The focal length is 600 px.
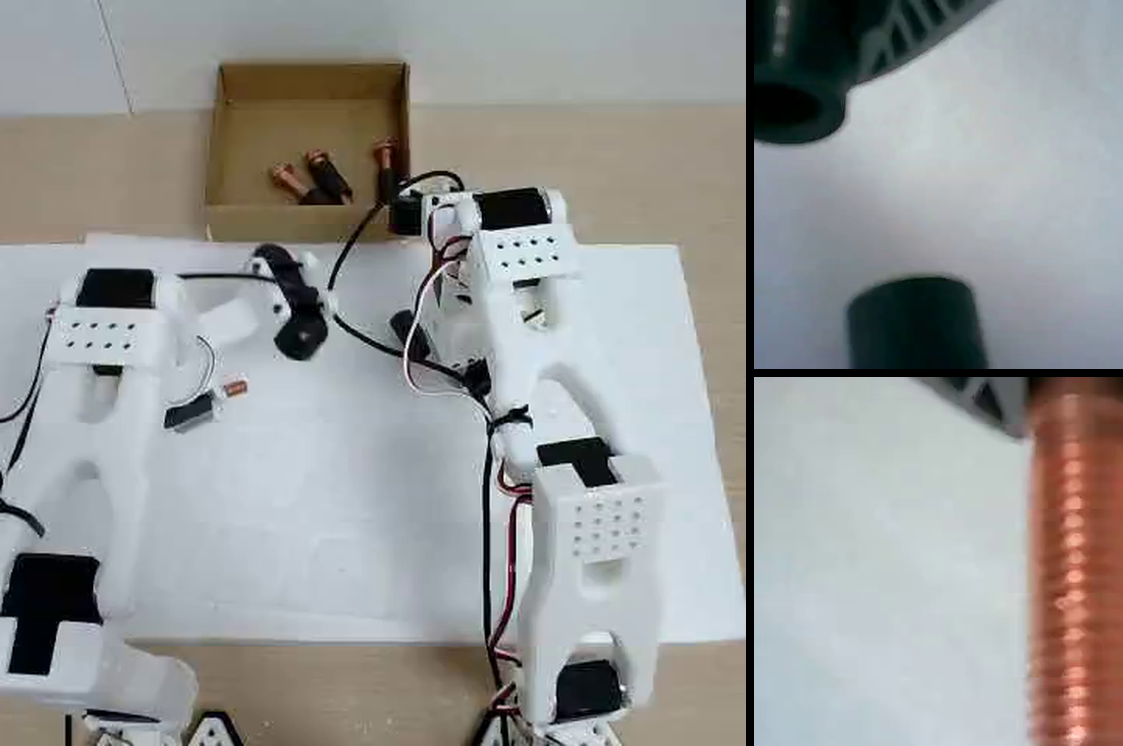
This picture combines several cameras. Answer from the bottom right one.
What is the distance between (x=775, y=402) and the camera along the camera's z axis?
0.466ft

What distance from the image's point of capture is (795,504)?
0.15 metres

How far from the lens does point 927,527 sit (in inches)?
6.37

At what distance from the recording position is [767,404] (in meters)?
0.14

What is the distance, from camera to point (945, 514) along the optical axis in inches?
6.31
